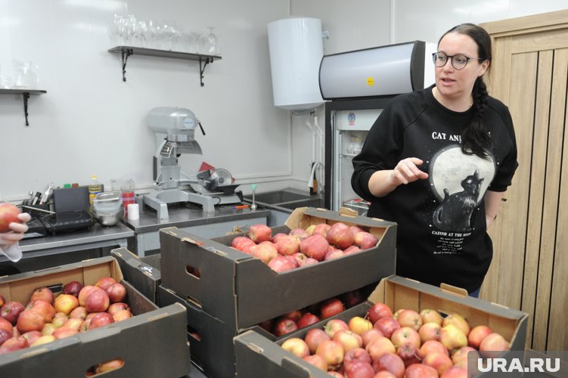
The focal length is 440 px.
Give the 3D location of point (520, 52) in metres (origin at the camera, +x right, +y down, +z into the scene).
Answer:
(1.33, -0.77, 2.50)

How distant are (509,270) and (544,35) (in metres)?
1.35

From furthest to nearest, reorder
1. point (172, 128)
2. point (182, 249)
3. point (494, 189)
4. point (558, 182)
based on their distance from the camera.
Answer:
point (172, 128) > point (558, 182) > point (494, 189) > point (182, 249)

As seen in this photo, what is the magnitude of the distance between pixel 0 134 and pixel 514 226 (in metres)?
3.22

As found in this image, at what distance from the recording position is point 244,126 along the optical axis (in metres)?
3.86

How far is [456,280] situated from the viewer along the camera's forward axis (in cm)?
148

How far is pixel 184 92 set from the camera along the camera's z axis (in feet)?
11.5

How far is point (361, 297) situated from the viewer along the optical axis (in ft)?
4.23

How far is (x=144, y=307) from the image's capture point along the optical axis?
3.87 feet

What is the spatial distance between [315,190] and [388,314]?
273 cm

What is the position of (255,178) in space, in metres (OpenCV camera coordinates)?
(-0.26, -0.09, 3.96)

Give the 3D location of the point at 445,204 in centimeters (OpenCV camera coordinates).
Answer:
(52, 5, 142)

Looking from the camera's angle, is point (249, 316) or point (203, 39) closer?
point (249, 316)

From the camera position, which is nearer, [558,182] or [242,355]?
[242,355]

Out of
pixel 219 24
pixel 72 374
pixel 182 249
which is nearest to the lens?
pixel 72 374

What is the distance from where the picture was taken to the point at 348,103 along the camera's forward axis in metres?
2.83

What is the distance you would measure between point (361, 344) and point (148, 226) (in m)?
1.91

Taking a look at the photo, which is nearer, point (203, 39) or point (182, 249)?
point (182, 249)

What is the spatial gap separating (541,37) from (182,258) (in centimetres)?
230

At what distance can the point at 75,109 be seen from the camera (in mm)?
3044

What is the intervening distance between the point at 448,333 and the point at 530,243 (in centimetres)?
190

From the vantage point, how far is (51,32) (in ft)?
9.53

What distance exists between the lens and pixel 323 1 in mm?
3668
